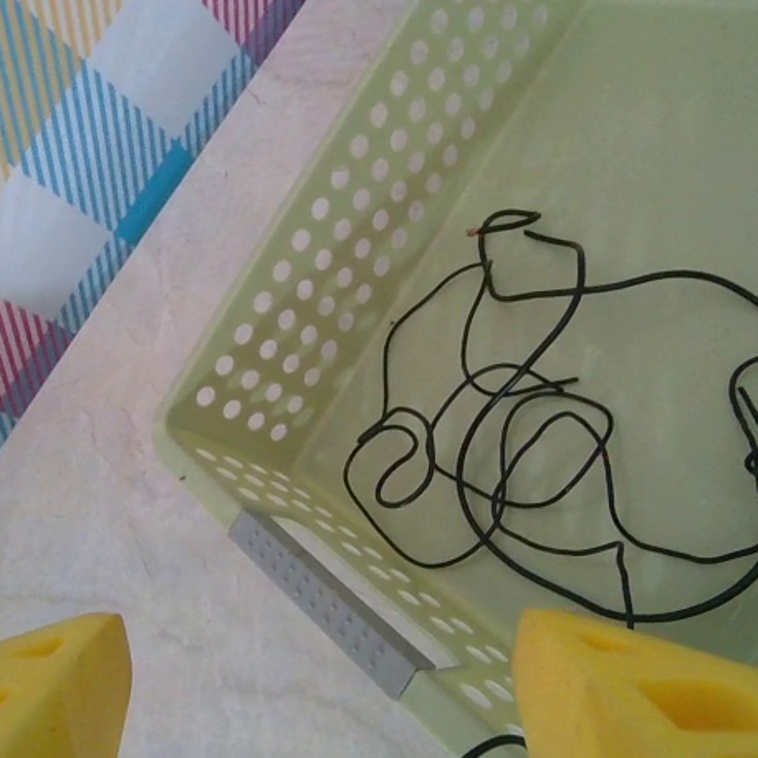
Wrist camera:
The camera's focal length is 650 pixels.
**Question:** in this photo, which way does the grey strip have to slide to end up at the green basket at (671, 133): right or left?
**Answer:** right

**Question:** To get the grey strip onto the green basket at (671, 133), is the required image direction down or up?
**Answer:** up

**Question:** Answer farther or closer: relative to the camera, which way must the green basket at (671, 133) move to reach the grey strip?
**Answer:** closer

